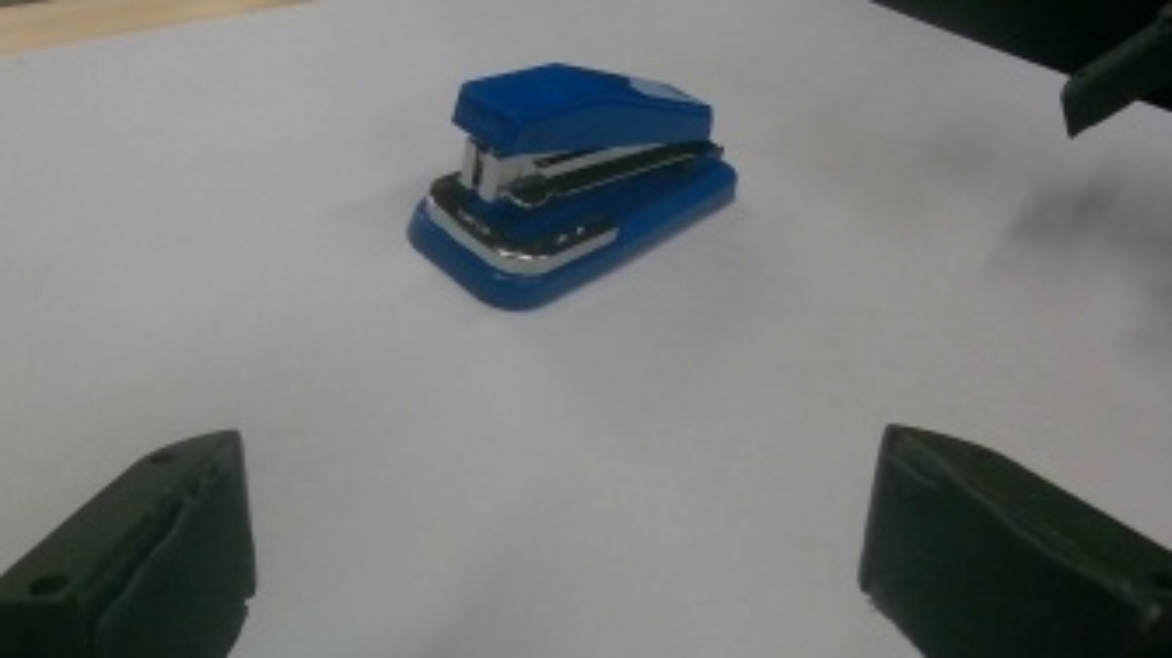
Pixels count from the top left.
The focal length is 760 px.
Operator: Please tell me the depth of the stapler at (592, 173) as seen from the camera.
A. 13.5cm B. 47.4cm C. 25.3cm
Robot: C
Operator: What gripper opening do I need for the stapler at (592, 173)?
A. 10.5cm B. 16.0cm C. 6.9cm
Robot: C
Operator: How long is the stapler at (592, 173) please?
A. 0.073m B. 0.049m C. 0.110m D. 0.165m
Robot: C
